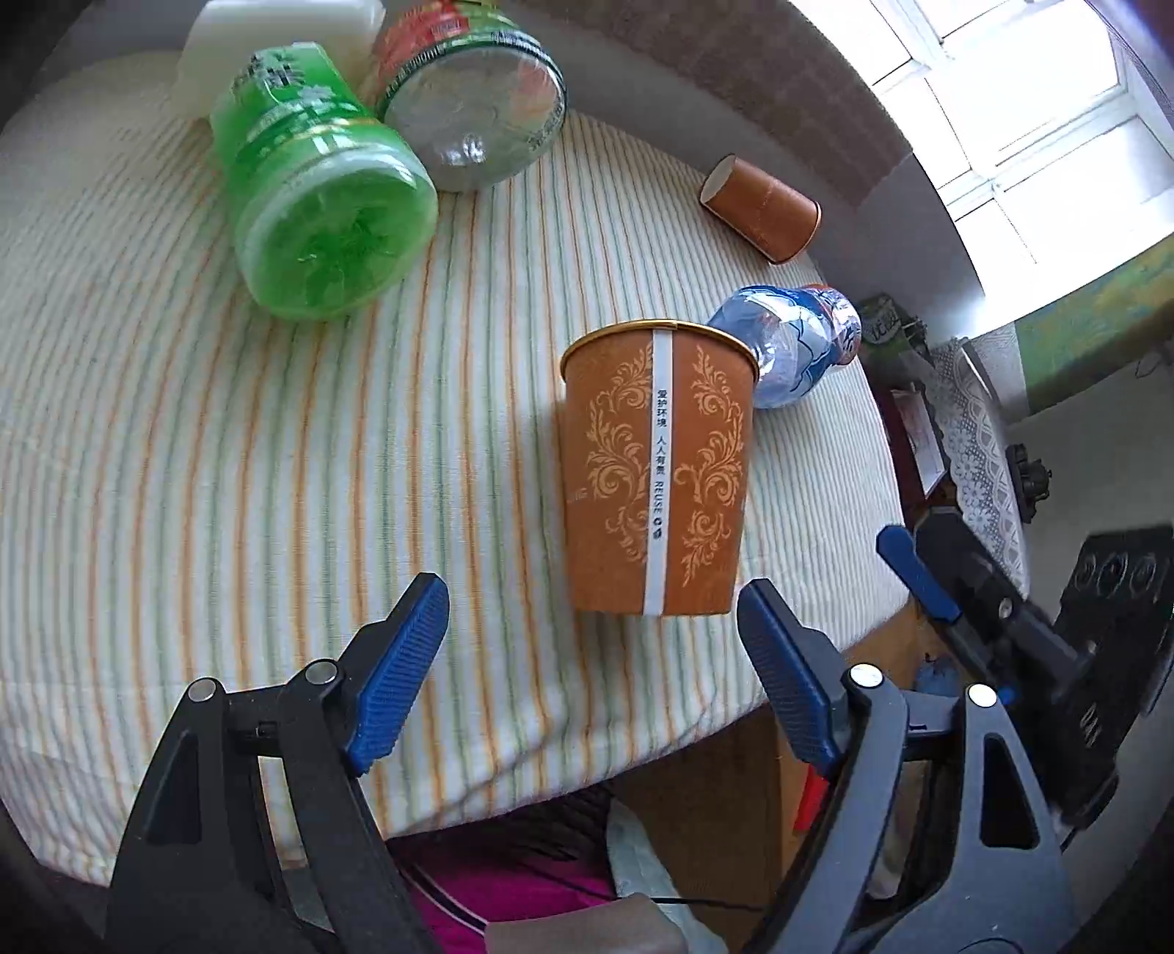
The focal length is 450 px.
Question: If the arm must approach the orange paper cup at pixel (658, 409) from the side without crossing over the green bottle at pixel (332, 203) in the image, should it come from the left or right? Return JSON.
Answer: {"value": "right"}

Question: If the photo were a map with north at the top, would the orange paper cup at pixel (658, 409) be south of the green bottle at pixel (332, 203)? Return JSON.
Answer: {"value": "yes"}

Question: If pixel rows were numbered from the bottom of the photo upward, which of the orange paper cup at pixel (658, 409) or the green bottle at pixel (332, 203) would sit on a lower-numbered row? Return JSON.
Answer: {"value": "the orange paper cup"}

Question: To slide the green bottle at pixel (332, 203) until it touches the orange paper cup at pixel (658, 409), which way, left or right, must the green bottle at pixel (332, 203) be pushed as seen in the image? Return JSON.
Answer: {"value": "right"}

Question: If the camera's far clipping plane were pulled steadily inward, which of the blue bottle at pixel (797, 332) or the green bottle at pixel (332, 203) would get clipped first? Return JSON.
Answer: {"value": "the blue bottle"}

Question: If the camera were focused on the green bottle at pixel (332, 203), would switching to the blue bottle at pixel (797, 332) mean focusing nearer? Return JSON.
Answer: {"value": "no"}

